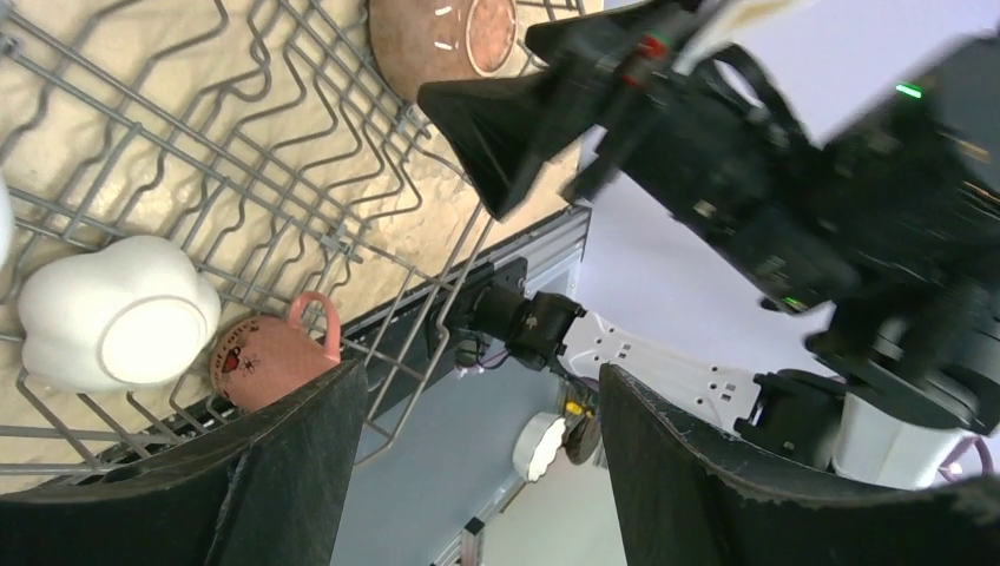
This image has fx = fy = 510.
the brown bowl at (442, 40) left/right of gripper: left
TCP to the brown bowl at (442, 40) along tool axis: 29.0 centimeters
